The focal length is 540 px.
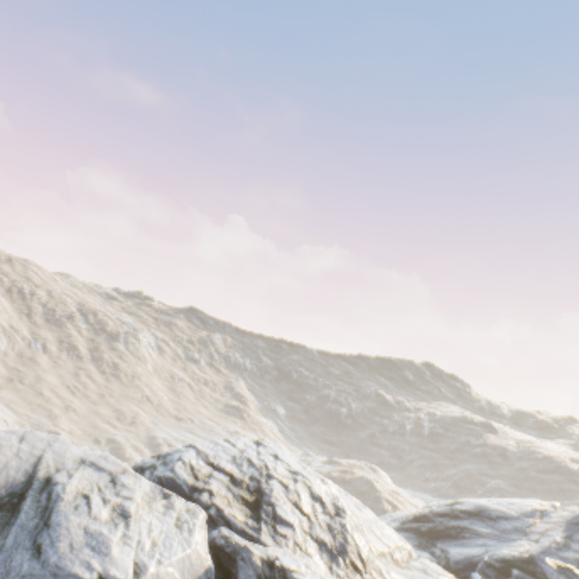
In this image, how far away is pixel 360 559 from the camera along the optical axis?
85.2 ft

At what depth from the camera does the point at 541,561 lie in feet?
96.0

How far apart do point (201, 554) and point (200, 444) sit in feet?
31.5

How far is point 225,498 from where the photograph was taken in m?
24.9

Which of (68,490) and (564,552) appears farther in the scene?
(564,552)

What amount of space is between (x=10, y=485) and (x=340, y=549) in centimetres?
1365

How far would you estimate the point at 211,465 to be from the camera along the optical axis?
2745 centimetres

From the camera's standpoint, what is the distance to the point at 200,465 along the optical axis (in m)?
26.8

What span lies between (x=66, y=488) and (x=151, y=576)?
3.86 m

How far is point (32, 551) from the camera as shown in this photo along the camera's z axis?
16358 mm

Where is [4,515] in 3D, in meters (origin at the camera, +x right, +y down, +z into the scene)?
(-8.30, 6.32, 17.72)

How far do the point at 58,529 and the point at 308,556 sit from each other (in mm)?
10864

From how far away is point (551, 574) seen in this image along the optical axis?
28.7m

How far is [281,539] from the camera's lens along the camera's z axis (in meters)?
24.0

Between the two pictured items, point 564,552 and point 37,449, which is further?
point 564,552

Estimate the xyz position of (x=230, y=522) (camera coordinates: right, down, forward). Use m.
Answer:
(-2.23, 8.76, 23.44)

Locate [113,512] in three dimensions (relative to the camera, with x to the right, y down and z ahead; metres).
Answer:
(-5.39, 6.62, 18.65)

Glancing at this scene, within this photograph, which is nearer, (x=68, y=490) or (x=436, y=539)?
(x=68, y=490)

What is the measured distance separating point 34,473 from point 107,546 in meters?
4.19

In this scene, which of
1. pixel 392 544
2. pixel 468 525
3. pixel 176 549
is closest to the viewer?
pixel 176 549

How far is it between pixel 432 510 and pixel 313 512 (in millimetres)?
16629

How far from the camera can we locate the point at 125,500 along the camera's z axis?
19.4 metres

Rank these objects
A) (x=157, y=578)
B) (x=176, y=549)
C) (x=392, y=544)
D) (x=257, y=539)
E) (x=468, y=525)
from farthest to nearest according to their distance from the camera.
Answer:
1. (x=468, y=525)
2. (x=392, y=544)
3. (x=257, y=539)
4. (x=176, y=549)
5. (x=157, y=578)
